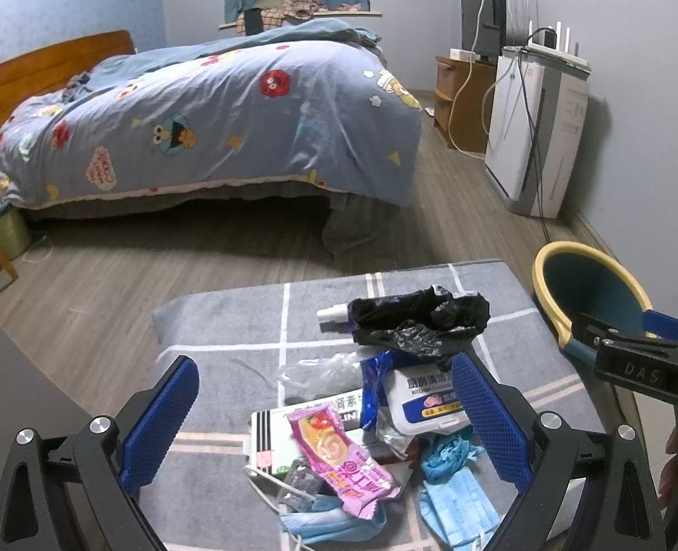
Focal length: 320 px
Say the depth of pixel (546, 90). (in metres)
roughly 0.718m
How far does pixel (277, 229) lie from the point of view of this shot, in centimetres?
roughly 95.9cm
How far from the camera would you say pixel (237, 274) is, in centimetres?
roughly 80.8cm
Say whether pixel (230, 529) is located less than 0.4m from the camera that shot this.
yes
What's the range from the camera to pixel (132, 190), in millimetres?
roughly 820mm
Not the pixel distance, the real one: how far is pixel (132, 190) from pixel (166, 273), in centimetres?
roughly 31.0cm
